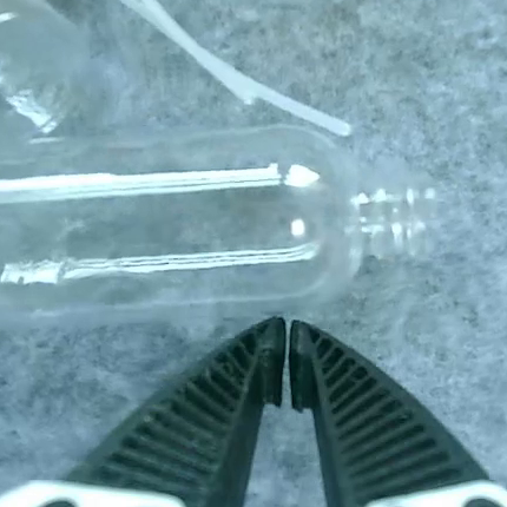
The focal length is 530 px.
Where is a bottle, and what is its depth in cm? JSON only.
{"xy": [258, 217], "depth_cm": 13.8}
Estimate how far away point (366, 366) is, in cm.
10.9
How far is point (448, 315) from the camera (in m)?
0.133
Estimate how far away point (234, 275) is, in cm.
13.6
